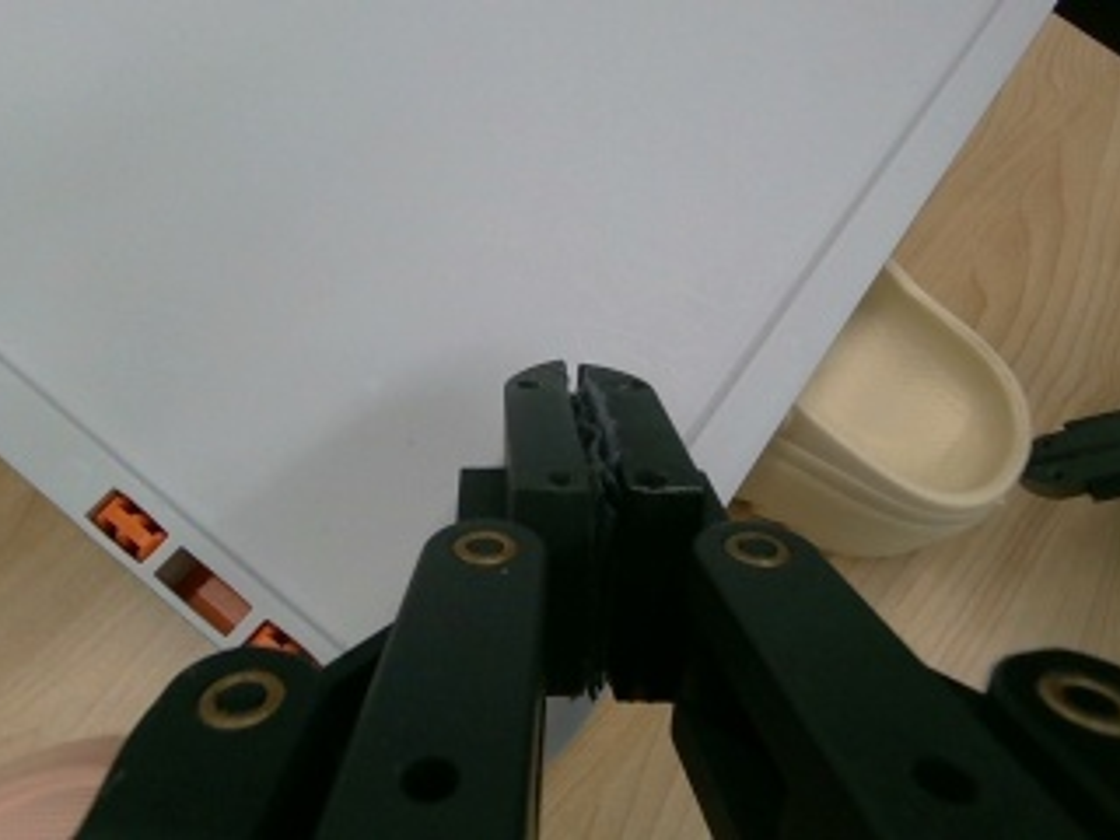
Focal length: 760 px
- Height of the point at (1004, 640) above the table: 0 millimetres
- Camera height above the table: 274 millimetres
